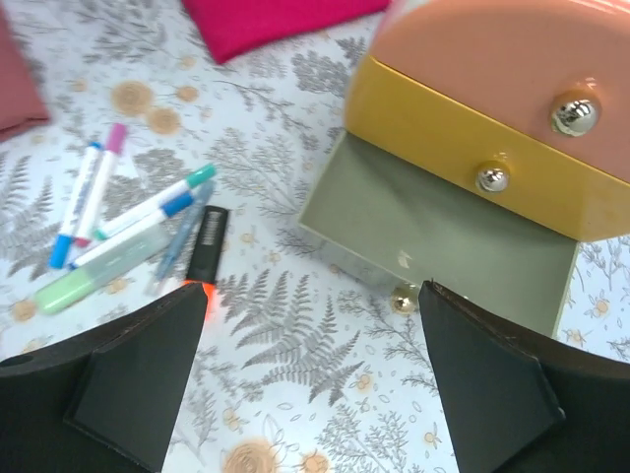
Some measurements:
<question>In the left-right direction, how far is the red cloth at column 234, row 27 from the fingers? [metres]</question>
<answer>Maybe 0.085m left.</answer>
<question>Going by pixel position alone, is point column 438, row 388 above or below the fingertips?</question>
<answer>In the picture, point column 438, row 388 is below the fingertips.</answer>
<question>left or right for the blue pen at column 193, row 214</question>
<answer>Confirmed: left.</answer>
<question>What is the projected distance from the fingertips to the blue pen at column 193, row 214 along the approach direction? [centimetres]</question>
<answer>Close to 17.2cm.</answer>
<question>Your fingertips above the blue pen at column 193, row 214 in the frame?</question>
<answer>No.</answer>
